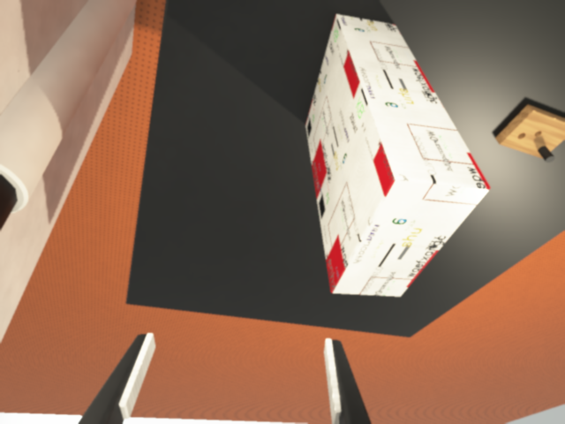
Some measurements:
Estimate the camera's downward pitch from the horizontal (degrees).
41°
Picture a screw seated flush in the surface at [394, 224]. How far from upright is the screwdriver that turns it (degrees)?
0°
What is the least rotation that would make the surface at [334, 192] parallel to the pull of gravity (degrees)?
0°
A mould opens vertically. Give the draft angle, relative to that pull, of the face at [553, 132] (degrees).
90°
